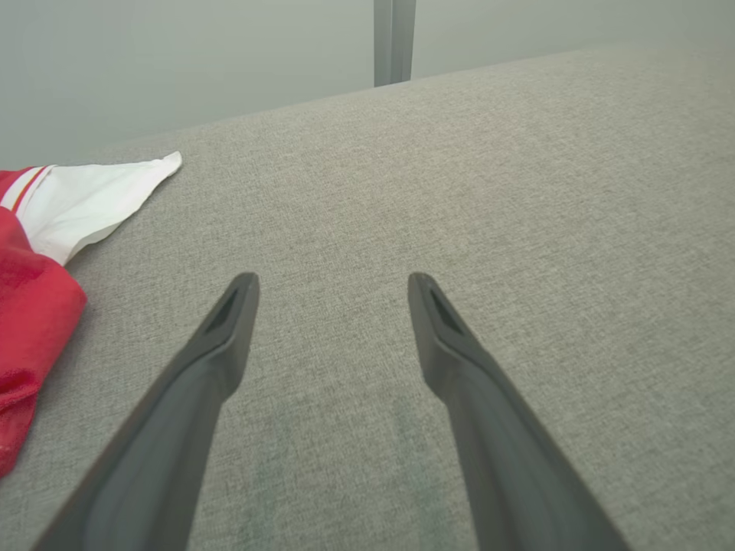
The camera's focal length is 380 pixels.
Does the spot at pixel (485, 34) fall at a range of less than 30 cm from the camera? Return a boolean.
false
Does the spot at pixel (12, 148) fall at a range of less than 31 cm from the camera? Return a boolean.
false
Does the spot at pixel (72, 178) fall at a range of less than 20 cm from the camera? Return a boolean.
false
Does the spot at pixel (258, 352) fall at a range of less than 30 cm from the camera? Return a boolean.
true
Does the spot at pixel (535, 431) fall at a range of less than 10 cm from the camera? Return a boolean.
true
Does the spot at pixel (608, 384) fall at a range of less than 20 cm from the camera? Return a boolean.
true
